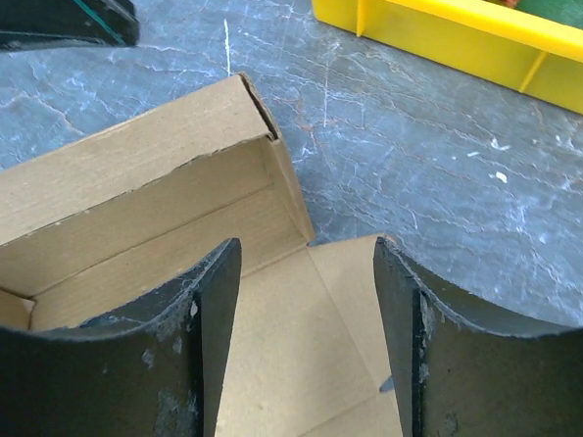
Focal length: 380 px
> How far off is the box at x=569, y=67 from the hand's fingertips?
20.4 centimetres
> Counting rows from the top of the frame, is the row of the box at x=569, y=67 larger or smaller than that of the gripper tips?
smaller
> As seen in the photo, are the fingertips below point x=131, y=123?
yes
